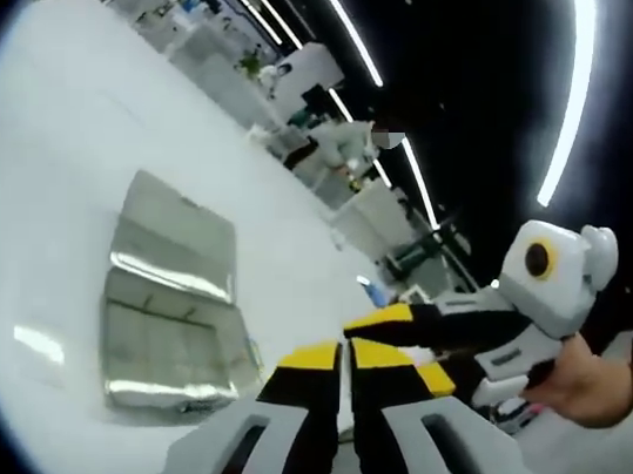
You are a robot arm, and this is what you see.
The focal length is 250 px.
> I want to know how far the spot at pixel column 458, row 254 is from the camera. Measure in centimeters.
444 cm
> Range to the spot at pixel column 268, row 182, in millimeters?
893 mm
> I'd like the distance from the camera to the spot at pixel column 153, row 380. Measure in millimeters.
164 mm
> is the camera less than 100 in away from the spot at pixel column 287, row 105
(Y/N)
N
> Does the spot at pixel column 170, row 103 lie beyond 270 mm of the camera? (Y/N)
Y
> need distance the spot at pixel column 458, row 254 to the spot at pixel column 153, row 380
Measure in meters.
5.23 m
